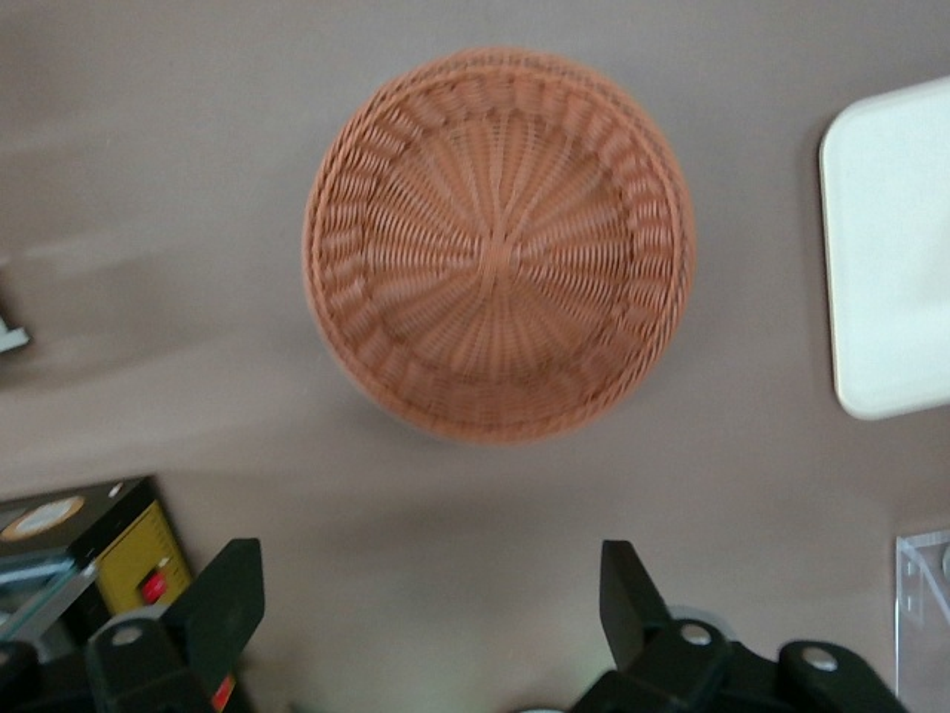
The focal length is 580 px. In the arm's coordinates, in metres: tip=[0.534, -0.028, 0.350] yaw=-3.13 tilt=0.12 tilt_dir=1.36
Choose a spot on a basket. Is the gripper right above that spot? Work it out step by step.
Basket: pixel (496, 245)
Where the gripper would land: (472, 315)
Gap right in the image ≈ 0.021 m
Gap up in the image ≈ 0.058 m
Image right, in the arm's axes = (cos(yaw), sin(yaw)) = (cos(-3.13), sin(-3.13)) = (-1.000, -0.012)
Image up, in the arm's axes = (-sin(yaw), cos(yaw)) = (0.012, -1.000)
Move = gap right × image right + gap up × image up = 0.021 × (-1.000, -0.012) + 0.058 × (0.012, -1.000) = (-0.020, -0.058) m
New position = tip + move = (0.534, -0.028) + (-0.020, -0.058) = (0.514, -0.086) m
Distance to move = √((-0.020)² + (-0.058)²) = 0.061 m
Lined up (within 0.02 m)? 0.061 ≥ 0.02, so no
